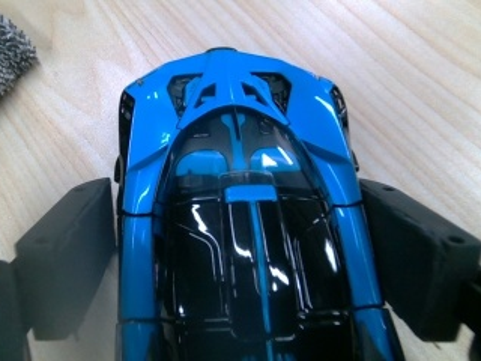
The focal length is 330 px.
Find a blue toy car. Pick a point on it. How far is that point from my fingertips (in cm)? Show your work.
Where the fingertips would meet: at (225, 199), depth ≈ 11.2 cm
Blue toy car: at (250, 283), depth ≈ 6.7 cm
Ahead = object depth - fingertip depth = 6.7 - 11.2 = -4.5 cm
Right of the fingertips ≈ 0.2 cm
Down from the fingertips ≈ 1.5 cm
Total distance = √(ahead² + right² + down²) = √((-4.5)² + 0.2² + 1.5²) = 4.7 cm
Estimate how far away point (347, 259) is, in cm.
7.2
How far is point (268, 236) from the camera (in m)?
0.070
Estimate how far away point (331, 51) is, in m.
0.135
